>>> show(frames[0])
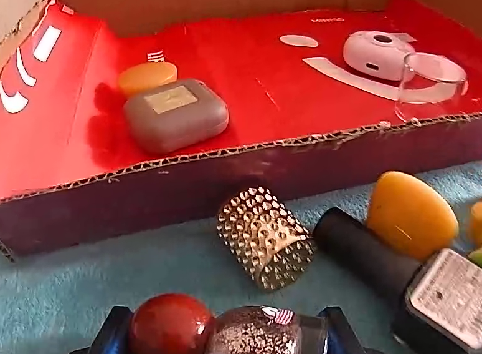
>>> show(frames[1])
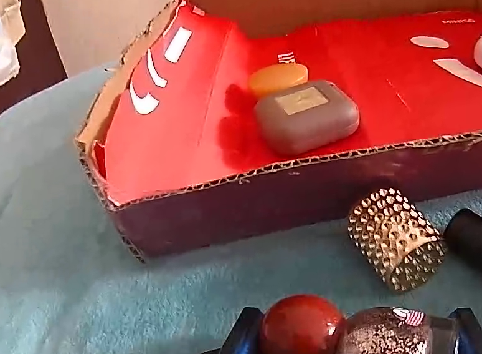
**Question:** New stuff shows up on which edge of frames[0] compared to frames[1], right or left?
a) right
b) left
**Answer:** a

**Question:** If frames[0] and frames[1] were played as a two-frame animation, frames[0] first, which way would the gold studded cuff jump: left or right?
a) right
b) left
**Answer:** a

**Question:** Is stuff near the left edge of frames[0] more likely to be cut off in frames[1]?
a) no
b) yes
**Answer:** a

